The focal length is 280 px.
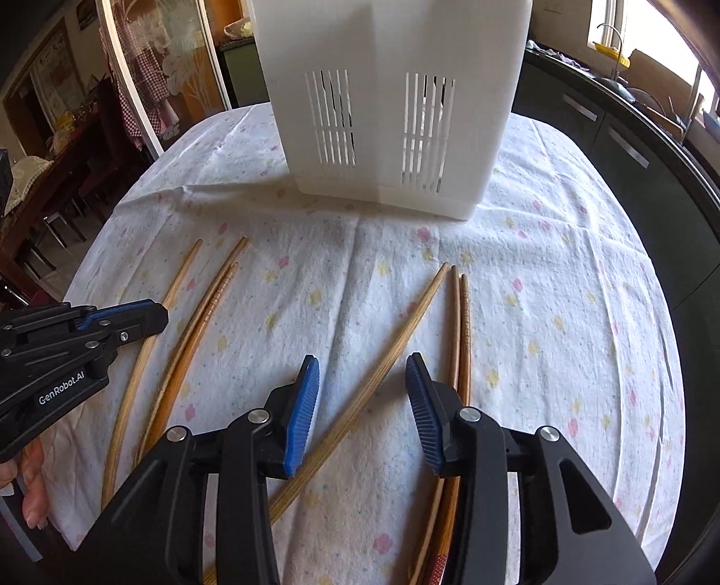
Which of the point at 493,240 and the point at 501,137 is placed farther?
the point at 493,240

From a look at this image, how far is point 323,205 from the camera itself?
18.6 centimetres

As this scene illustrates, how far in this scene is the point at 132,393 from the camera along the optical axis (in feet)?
0.401

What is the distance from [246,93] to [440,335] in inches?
73.49

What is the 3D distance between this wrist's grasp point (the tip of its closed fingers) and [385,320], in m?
0.031

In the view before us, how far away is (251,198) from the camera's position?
20.0cm

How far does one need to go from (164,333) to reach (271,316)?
0.077 metres

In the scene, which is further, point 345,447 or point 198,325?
point 198,325

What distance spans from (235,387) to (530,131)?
0.411m

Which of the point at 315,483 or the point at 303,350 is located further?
the point at 303,350

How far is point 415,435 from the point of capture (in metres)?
0.112

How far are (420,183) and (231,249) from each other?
13.1 centimetres

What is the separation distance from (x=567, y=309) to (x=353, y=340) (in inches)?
5.21

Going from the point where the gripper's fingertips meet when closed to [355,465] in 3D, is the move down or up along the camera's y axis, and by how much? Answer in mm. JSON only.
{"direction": "down", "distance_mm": 37}

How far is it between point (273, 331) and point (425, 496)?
4.35 inches

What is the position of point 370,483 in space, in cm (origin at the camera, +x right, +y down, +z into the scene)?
(0.6, 8.1, 10.2)

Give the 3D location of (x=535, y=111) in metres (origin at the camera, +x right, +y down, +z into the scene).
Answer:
(0.551, -0.577, 0.582)

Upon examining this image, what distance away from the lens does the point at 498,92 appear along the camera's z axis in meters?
0.091

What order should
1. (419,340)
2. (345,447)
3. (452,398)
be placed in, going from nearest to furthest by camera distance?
(452,398) < (345,447) < (419,340)

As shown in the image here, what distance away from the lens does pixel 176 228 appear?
193mm

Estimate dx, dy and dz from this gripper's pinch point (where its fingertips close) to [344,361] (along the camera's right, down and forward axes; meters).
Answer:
(-0.008, -0.006, 0.002)

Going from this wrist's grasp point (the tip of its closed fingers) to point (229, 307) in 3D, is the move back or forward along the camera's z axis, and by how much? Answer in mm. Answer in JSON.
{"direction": "forward", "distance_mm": 21}

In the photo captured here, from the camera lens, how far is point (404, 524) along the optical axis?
3.54 inches

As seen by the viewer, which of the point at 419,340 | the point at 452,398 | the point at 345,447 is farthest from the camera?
the point at 419,340

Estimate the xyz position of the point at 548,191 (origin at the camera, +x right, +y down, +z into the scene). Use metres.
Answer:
(0.172, -0.095, 0.193)

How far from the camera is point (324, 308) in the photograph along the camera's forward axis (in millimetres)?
147

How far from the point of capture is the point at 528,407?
0.112 meters
